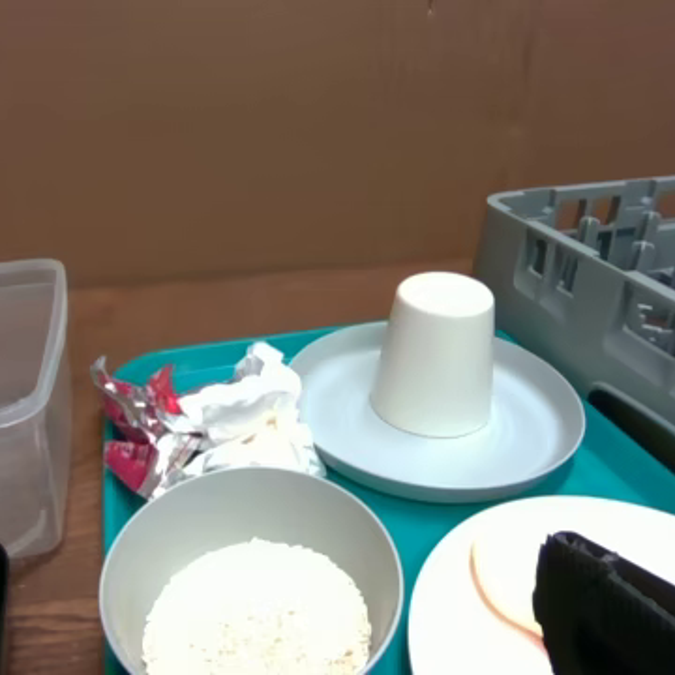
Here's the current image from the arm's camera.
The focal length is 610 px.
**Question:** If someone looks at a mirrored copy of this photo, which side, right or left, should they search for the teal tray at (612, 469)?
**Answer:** Left

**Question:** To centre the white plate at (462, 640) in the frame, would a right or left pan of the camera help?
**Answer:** Right

